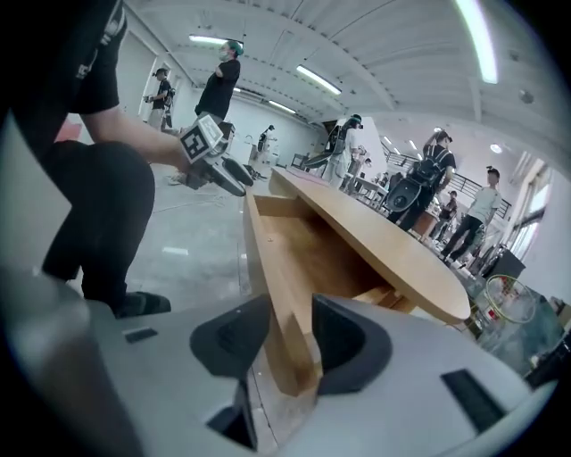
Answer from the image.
Roughly how far is point (181,250) from point (329,175) in the actual scene? Answer in a sentence. The estimated distance from point (329,175) to point (181,250) is 206.8 centimeters.
Check the photo: how much farther is point (181,250) than point (322,211)? Answer in a sentence. The camera's distance to point (181,250) is greater than its distance to point (322,211) by 29.6 centimeters.
How far off is point (329,175) from whoever took this picture? Answer in a sentence. Seen from the camera, point (329,175) lies at a depth of 200.0 centimeters.
Is point (323,168) further away from the camera than point (211,197)? Reply YES or NO. YES
What's the distance from my viewpoint to point (299,193)? Answer in a sentence. Point (299,193) sits 36.7 centimeters from the camera.
